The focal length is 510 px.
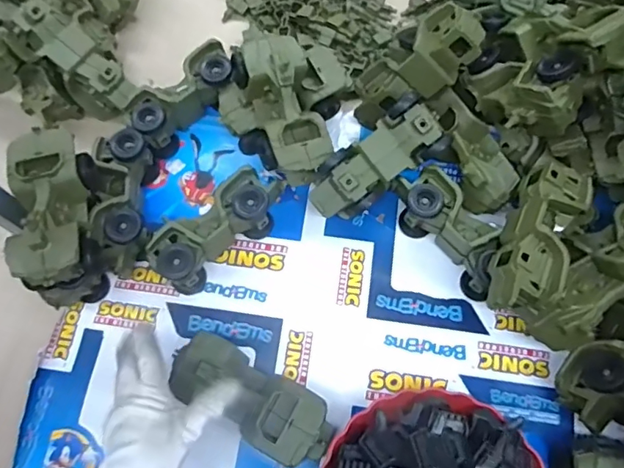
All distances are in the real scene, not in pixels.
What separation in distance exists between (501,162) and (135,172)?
0.464m

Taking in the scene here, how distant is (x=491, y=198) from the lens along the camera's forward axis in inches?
25.16

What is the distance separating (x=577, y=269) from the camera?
1.900ft

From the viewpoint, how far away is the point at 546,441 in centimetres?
58.4

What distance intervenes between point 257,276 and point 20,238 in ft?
0.903

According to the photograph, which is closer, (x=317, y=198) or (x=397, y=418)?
(x=397, y=418)

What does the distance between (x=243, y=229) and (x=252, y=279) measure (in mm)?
65

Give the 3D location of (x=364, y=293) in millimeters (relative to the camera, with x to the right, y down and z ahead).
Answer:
(67, 76, 656)

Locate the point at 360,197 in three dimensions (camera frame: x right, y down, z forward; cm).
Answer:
(6.0, -4.5, 64.1)

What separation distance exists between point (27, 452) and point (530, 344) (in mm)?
609

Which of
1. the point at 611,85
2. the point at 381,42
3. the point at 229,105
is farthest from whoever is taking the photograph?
the point at 381,42

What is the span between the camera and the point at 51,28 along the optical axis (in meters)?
0.684

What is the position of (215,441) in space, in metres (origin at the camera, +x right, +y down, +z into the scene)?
(-0.113, 0.243, 0.602)

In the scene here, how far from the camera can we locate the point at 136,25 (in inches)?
31.89

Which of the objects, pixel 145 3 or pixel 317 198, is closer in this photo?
pixel 317 198

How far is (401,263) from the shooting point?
26.35 inches

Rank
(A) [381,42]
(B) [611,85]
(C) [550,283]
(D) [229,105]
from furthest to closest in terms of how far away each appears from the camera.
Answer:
(A) [381,42] → (D) [229,105] → (B) [611,85] → (C) [550,283]

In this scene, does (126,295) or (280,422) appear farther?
(126,295)

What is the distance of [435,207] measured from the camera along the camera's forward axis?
619mm

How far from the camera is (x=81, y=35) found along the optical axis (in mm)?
704

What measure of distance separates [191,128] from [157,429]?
1.437 ft

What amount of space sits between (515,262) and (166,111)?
0.473 meters

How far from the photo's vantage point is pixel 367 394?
61.4cm
